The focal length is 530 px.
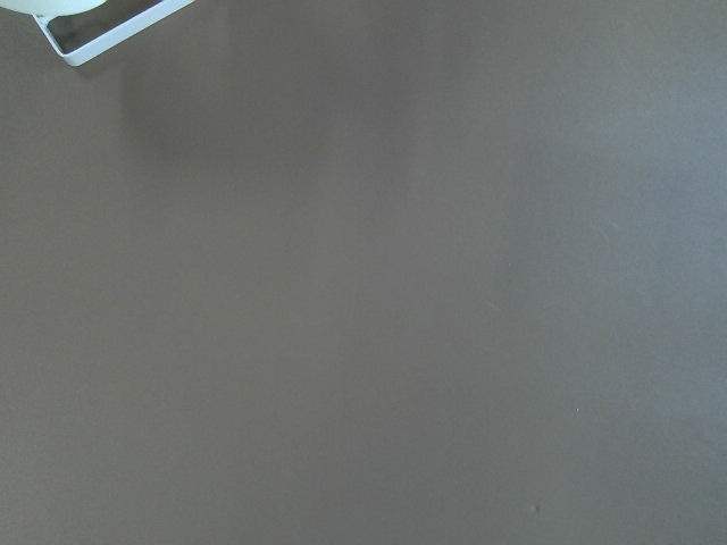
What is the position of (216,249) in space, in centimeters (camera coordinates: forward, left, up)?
(32.4, 9.0, 1.6)

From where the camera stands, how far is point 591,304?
35.5 cm

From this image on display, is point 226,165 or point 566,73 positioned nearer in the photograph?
point 226,165

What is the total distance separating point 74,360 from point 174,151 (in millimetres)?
138

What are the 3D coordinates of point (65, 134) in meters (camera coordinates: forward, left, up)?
(0.314, 0.178, 0.084)

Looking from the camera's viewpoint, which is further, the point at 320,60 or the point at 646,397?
the point at 646,397

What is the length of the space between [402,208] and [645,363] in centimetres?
19.7

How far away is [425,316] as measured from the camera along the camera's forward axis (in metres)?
0.340

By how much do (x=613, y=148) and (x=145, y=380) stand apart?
0.339 metres

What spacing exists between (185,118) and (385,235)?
0.467 ft

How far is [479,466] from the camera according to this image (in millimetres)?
343

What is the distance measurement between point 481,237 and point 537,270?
4.5 cm

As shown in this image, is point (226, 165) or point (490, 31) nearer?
point (226, 165)

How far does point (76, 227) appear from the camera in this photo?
1.029ft

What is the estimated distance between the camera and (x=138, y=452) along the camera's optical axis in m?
0.316

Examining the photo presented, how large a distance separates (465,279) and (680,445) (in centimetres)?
19.1

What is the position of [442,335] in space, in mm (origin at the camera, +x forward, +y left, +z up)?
(341, -51, -39)

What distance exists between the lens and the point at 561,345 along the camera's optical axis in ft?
1.154

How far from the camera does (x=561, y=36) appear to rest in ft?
1.167

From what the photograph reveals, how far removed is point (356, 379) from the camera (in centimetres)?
33.3

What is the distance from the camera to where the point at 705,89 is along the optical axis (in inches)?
14.54
